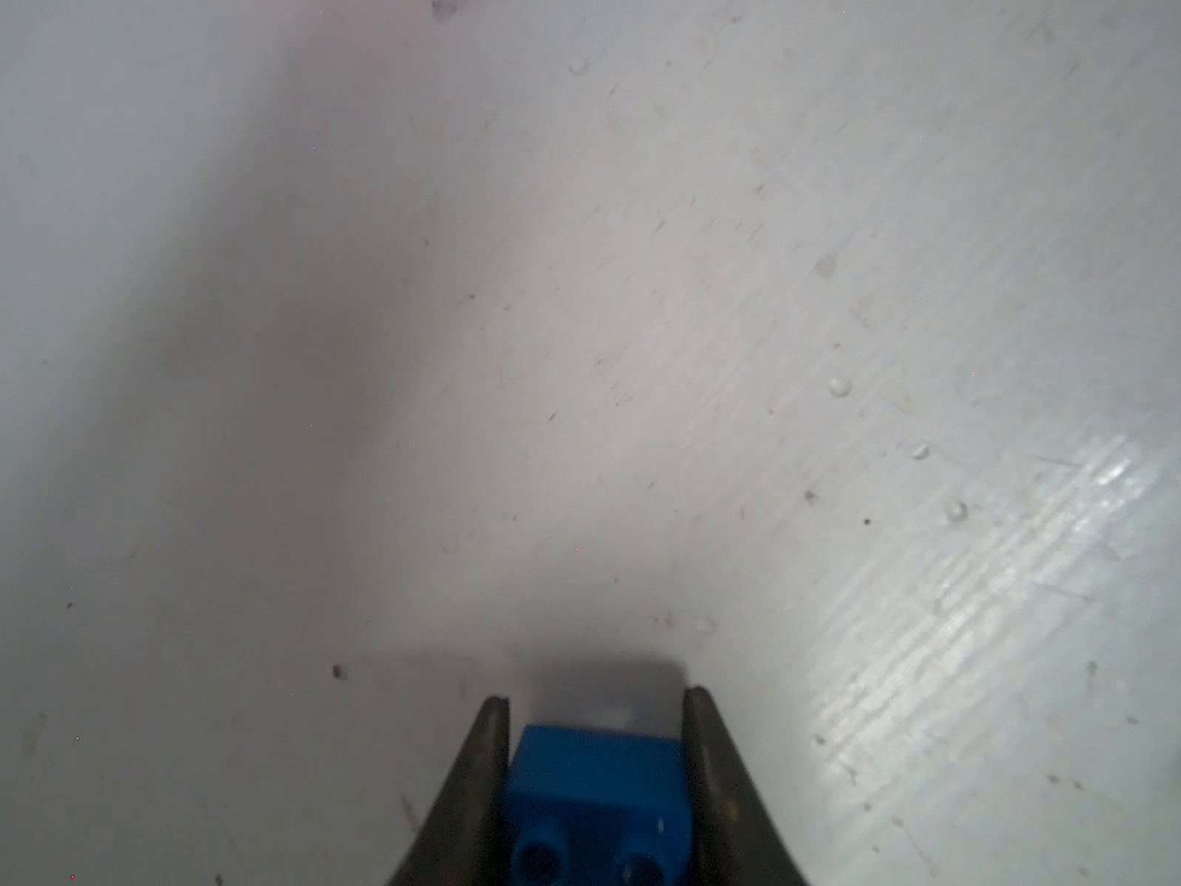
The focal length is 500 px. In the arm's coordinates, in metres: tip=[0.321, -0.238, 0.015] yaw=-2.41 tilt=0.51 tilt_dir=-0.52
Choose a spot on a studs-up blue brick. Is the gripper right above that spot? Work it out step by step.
Studs-up blue brick: pixel (597, 819)
Going straight down, the gripper lands at: (582, 714)
Offset right in the image: about 0.006 m
Offset up in the image: about -0.005 m
Image right, in the arm's axes = (cos(yaw), sin(yaw)) = (cos(-2.41), sin(-2.41)) = (-0.744, -0.668)
Image up, in the arm's axes = (-sin(yaw), cos(yaw)) = (0.668, -0.744)
Move = offset right * image right + offset up * image up = 0.006 * (-0.744, -0.668) + (-0.005) * (0.668, -0.744) = (-0.008, 0.000) m
New position = tip + move = (0.321, -0.238) + (-0.008, 0.000) = (0.313, -0.238) m
Length of the move = sqrt((-0.008)^2 + 0.000^2) = 0.008 m
Lined up (within 0.02 m)? 0.008 < 0.02, so yes
